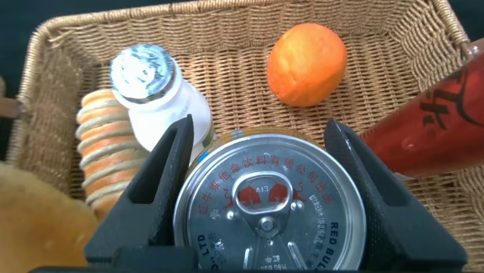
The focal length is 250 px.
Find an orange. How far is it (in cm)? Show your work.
Position in the image: (307, 64)
Edges: (275, 95), (336, 34)
Size in the image = √((336 - 275)² + (95 - 34)²) = 86 px
Physical size ≈ 7.4 cm
Distance = focal length × physical size / size in the image = 250 × 7.4 / 86 = 21.5 cm
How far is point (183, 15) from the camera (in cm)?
24.9
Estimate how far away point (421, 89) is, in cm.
27.1
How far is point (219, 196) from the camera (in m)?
0.089
